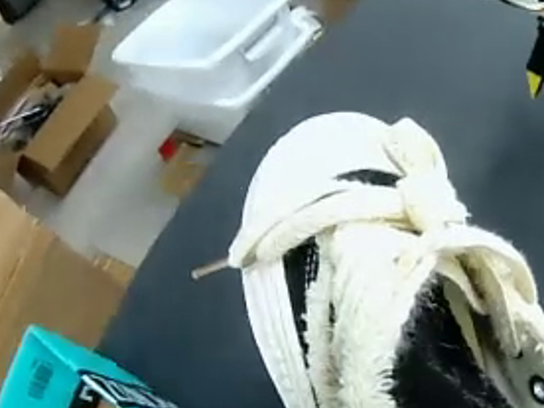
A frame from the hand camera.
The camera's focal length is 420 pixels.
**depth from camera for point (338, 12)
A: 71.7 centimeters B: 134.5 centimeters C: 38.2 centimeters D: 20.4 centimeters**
B

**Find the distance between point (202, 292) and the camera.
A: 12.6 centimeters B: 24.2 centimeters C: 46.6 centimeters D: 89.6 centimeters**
C

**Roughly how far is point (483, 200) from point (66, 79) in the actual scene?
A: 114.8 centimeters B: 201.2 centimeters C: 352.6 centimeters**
B

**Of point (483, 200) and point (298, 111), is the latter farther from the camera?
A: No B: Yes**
B

